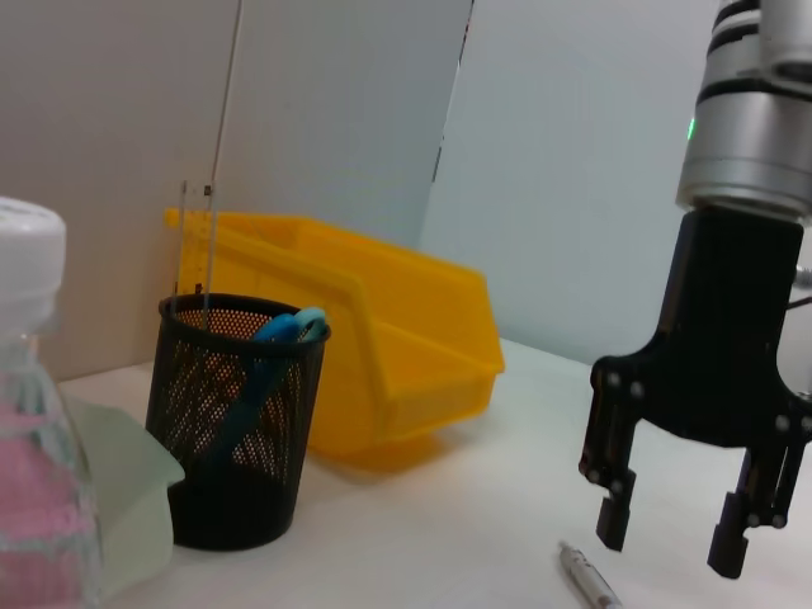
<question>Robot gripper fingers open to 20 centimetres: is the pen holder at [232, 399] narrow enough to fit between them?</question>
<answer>Yes</answer>
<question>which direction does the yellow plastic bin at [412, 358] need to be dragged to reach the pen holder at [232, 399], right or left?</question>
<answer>Left</answer>
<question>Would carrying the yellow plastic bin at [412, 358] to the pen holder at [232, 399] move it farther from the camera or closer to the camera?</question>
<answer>Closer</answer>
